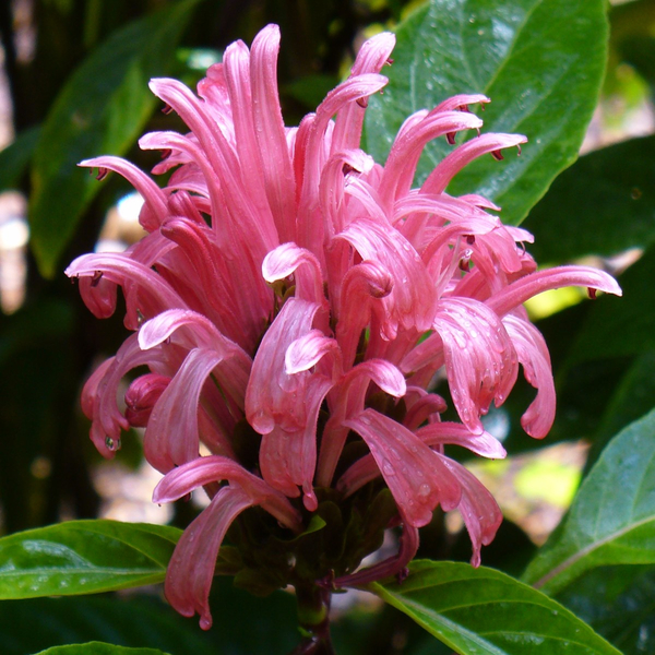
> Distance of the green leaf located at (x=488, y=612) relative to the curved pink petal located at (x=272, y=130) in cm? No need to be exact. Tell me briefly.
Approximately 12 cm.
